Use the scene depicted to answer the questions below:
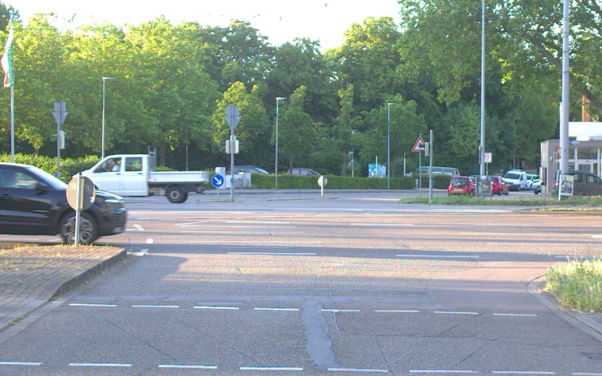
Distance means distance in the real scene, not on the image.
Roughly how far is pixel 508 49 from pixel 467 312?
5794cm

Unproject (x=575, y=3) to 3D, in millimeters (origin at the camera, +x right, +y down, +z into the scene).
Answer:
(12780, -8544, 65145)

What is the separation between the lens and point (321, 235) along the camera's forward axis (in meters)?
30.2

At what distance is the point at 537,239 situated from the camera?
2950 centimetres

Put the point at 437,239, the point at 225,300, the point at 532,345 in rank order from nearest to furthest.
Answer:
the point at 532,345 < the point at 225,300 < the point at 437,239

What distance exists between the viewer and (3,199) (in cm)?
2579

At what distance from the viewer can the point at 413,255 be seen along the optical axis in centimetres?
2520

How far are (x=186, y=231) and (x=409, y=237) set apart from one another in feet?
16.2

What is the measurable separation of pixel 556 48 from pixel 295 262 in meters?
48.9

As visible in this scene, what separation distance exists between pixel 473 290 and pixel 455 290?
0.26 m

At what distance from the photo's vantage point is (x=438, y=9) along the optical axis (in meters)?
65.8

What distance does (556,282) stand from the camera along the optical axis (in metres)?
20.3

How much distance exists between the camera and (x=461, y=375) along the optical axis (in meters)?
11.3

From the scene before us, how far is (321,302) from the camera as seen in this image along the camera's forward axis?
16672 mm

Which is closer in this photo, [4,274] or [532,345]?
[532,345]

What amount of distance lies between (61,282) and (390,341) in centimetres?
542

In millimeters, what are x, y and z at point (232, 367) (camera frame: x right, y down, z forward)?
(-561, 1464, 11506)

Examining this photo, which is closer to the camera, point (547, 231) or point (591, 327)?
point (591, 327)

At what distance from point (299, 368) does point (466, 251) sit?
49.5ft

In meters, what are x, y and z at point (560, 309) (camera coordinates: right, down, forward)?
(3.15, 1.46, 16.98)

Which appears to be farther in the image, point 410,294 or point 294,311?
point 410,294

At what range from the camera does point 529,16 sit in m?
63.4

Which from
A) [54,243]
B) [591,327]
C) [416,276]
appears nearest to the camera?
[591,327]
